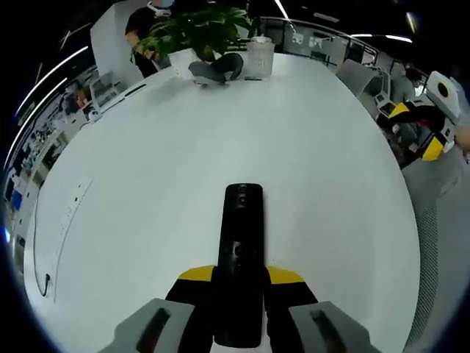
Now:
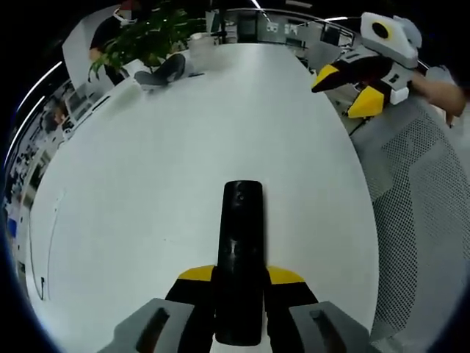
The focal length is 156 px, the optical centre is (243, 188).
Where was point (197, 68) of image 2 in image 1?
[254, 73]
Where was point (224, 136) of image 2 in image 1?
[315, 155]
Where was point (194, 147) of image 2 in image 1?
[289, 160]
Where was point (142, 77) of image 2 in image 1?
[199, 68]
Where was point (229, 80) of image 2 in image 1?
[293, 93]
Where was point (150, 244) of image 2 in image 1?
hidden
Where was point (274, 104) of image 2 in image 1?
[344, 128]
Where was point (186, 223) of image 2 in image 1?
[299, 244]
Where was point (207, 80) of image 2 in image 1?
[269, 87]
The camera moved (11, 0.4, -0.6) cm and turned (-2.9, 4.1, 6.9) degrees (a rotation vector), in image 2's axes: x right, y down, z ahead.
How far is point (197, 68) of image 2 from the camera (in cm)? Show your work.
In image 1: (254, 73)
Lens distortion: too large to triangulate
Depth by eye ≈ 37.3 cm
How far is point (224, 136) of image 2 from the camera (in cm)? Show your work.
In image 1: (315, 155)
Lens distortion: too large to triangulate
Depth by eye ≈ 21.4 cm
